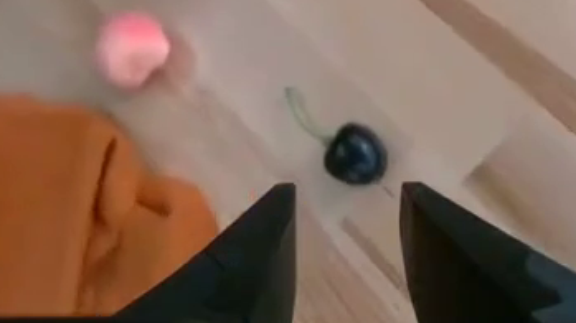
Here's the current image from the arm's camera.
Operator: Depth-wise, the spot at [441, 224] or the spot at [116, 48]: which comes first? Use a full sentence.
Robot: Comparing the spot at [441, 224] and the spot at [116, 48], the smaller distance from the camera belongs to the spot at [441, 224].
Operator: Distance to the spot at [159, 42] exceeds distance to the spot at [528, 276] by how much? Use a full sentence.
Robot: The spot at [159, 42] is more remote from the camera than the spot at [528, 276] by 6.7 in.
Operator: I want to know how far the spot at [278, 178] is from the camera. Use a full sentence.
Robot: The depth at the spot at [278, 178] is 9.2 in.
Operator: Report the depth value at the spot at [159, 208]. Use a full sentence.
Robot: From the viewpoint of this photo, the spot at [159, 208] is 9.0 in away.
